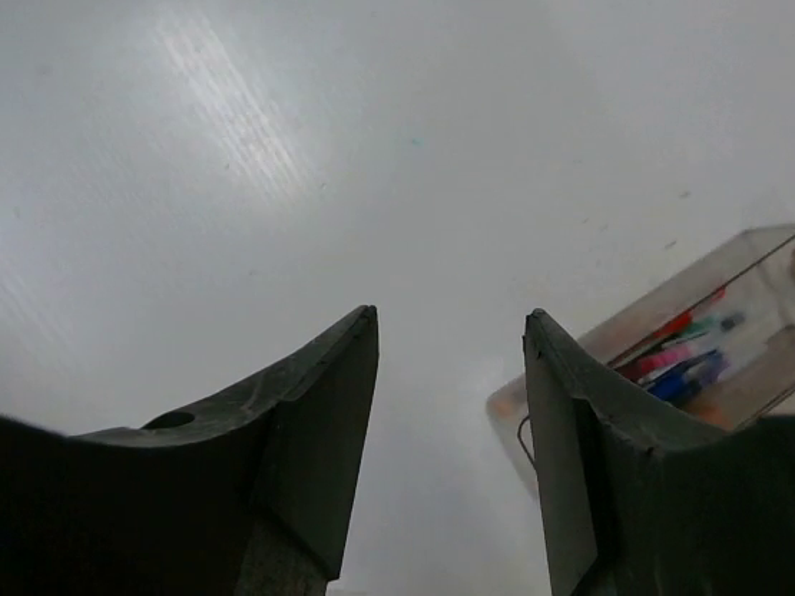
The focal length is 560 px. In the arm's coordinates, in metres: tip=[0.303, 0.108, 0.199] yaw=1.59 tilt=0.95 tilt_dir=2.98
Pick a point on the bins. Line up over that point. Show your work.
Bins: at (745, 340)
Spot straight below the gripper: (383, 298)
Offset right in the image ≈ 0.249 m
Offset up in the image ≈ -0.030 m
Image right, in the arm's axes = (cos(yaw), sin(yaw)) = (cos(1.59), sin(1.59)) = (-0.019, 1.000)
Image up, in the arm's axes = (-sin(yaw), cos(yaw)) = (-1.000, -0.019)
Move = offset right × image right + offset up × image up = 0.249 × (-0.019, 1.000) + (-0.030) × (-1.000, -0.019) = (0.025, 0.250) m
New position = tip + move = (0.303, 0.108) + (0.025, 0.250) = (0.328, 0.358) m
Length of the move = √(0.025² + 0.250²) = 0.251 m
Lined up before the move (within 0.02 m)? 0.251 ≥ 0.02, so no
